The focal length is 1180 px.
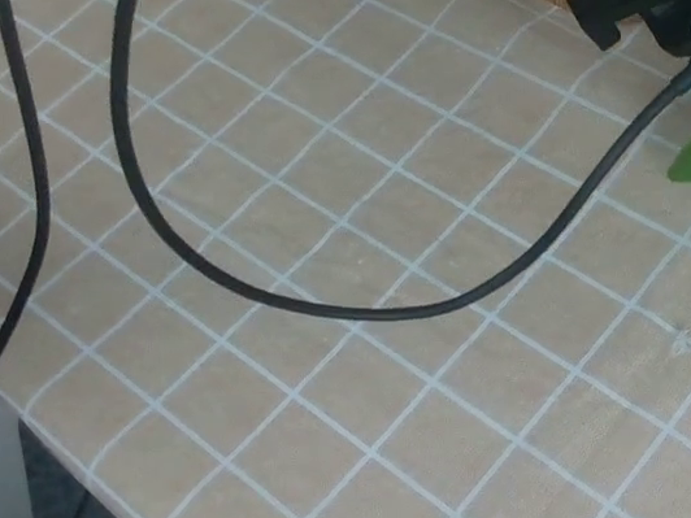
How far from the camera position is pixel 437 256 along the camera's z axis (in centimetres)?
55.1

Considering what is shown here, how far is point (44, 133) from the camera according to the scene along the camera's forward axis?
678mm

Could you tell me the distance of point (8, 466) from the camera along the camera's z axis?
0.601 m

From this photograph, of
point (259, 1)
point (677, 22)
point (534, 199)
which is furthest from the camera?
point (259, 1)

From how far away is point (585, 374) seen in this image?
1.617 feet

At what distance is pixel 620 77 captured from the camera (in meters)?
0.580

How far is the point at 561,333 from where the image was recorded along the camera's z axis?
0.508 metres

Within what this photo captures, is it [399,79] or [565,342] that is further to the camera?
[399,79]

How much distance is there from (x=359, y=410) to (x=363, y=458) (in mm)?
23

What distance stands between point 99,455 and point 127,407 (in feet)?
0.080

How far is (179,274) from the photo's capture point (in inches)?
23.28

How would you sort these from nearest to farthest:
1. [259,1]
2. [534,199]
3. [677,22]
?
[677,22], [534,199], [259,1]

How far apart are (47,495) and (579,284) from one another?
0.936 feet

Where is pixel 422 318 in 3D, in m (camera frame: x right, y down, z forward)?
(0.035, 0.027, 0.534)

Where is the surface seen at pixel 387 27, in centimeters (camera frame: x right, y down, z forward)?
(2.3, -12.7, 64.8)

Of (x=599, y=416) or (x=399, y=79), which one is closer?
(x=599, y=416)

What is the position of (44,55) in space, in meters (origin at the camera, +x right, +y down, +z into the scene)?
(-0.170, -0.118, 0.717)

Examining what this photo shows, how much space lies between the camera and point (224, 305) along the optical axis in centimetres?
57.3

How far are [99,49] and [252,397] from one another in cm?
26.6

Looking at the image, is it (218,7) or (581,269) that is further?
(218,7)

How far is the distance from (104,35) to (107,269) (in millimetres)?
171

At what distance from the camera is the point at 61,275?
61.5 cm

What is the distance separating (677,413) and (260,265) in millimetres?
215
